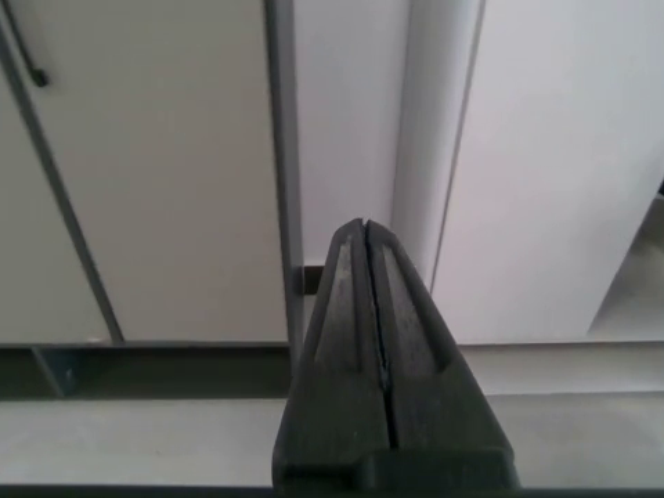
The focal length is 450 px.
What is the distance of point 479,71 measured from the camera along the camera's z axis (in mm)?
493

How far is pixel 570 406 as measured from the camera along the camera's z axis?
0.836 metres

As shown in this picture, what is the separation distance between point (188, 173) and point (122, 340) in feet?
1.088

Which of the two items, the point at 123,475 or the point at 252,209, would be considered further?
the point at 123,475

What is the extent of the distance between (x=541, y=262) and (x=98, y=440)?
0.777 metres

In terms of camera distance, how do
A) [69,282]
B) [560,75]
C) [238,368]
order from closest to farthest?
1. [560,75]
2. [69,282]
3. [238,368]

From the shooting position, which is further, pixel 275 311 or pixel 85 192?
pixel 275 311

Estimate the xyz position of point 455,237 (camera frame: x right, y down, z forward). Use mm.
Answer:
(170, -16, 627)

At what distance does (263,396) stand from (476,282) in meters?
0.426

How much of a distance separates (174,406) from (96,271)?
314mm

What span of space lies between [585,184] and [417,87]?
26.9 cm

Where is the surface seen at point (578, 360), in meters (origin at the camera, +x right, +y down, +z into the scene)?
(0.478, 0.216, 0.875)

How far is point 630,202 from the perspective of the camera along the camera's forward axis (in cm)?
61.0

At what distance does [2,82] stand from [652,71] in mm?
705

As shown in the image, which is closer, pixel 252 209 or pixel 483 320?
pixel 252 209

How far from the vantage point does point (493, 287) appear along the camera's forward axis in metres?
0.686

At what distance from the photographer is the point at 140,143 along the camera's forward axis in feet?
1.698

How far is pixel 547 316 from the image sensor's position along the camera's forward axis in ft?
2.405

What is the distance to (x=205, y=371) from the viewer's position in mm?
834

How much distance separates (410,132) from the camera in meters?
0.727

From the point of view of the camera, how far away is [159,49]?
1.505 feet

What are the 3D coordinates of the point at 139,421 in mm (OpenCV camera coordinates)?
(-341, 304, 787)

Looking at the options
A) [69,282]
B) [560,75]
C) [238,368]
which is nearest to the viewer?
[560,75]
